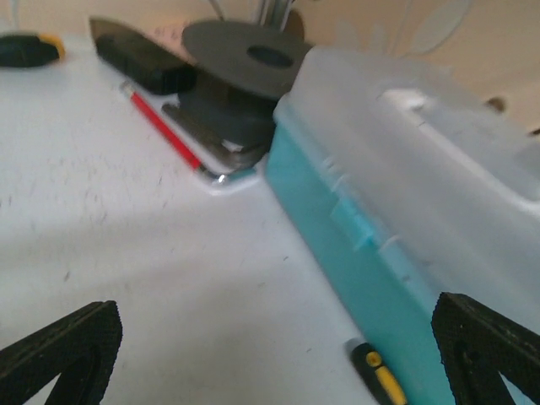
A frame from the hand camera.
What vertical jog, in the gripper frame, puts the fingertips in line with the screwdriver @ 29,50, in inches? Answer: up: 2.4
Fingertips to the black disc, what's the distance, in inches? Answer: 13.8
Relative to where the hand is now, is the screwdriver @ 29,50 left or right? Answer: left
